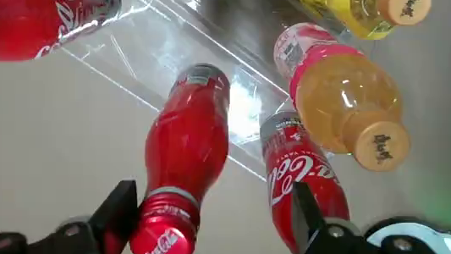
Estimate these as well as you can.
1. How much do the fingers need to go left or right to get in line with the red cola bottle at x=187, y=137?
1.7 cm left
2. Looking through the wrist camera, do I go up or down to face the red cola bottle at x=187, y=137 head-on?
A) down
B) up
B)
3. How much approach distance remains between the fingertips and the red cola bottle at x=187, y=137?
A) 25.7 cm
B) 2.5 cm
C) 5.4 cm
D) 11.8 cm
B)
